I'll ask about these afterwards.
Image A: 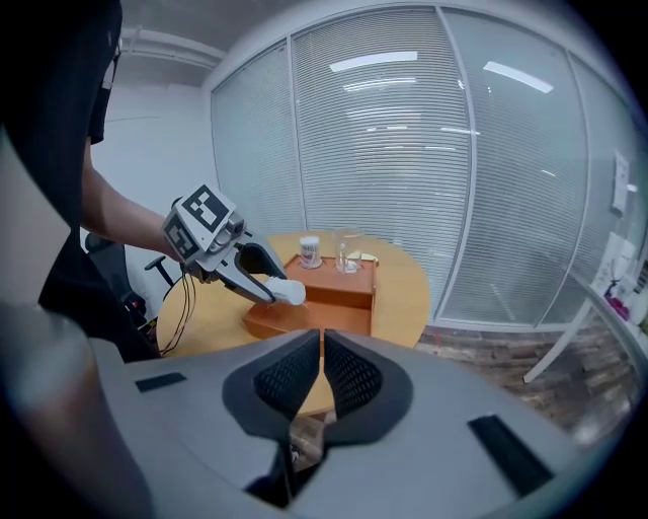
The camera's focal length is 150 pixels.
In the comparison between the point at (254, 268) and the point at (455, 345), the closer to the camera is the point at (254, 268).
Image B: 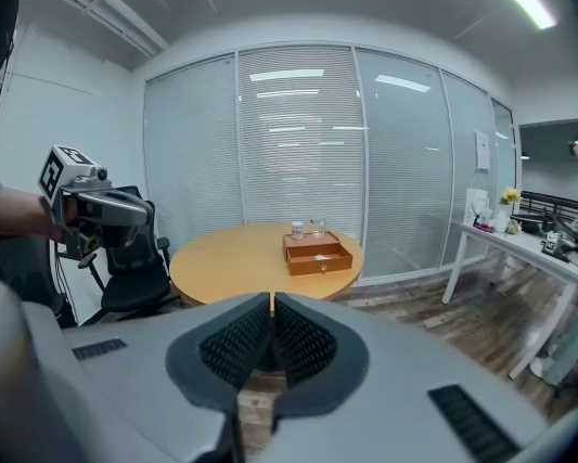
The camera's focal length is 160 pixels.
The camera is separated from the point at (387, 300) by 141 centimeters.
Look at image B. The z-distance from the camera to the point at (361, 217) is 148 centimeters.
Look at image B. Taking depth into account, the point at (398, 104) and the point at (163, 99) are 235 centimeters apart.
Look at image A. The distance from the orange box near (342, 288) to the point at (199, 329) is 37 centimeters.
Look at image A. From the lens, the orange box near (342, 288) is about 33 centimeters away.
